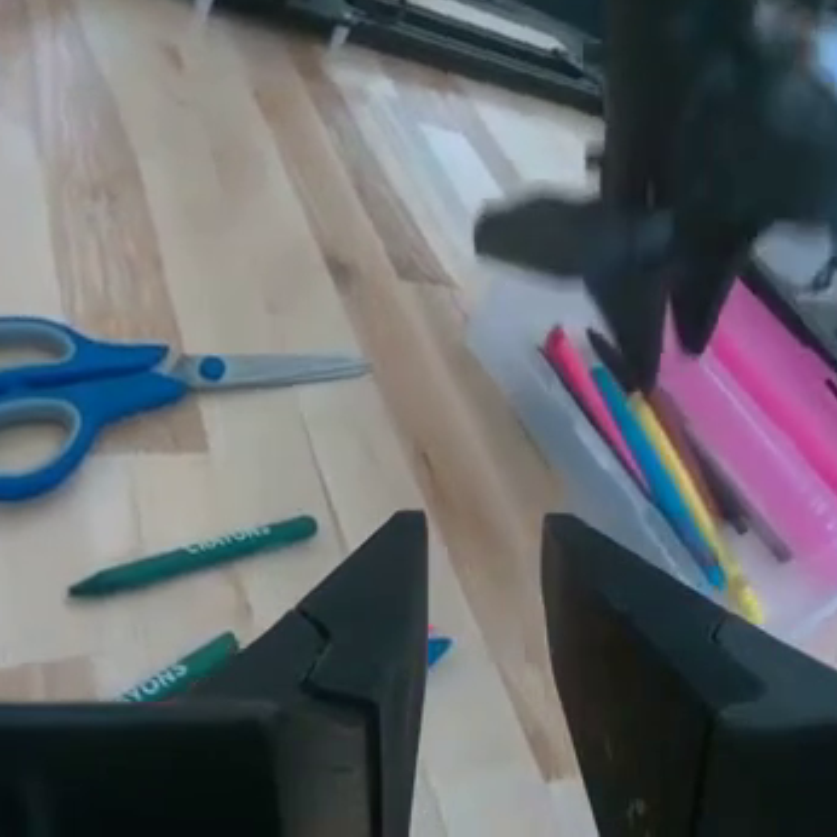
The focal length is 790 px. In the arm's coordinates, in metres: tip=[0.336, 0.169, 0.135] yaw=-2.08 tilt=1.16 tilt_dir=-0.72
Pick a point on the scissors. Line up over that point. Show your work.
Scissors: at (32, 383)
Where the gripper would land: (198, 833)
Error right in the picture: about -0.084 m
Error up in the picture: about 0.133 m
Picture right, in the arm's axes = (cos(yaw), sin(yaw)) = (cos(-2.08), sin(-2.08)) = (-0.487, -0.873)
Picture up, in the arm's axes = (-sin(yaw), cos(yaw)) = (0.873, -0.487)
Move = error right * picture right + error up * picture up = -0.084 * (-0.487, -0.873) + 0.133 * (0.873, -0.487) = (0.157, 0.009) m
Target = tip + move = (0.336, 0.169) + (0.157, 0.009) = (0.493, 0.178) m
Length of the move = sqrt(0.157^2 + 0.009^2) = 0.157 m
Lined up before the move (within 0.02 m)? 0.157 >= 0.02, so no
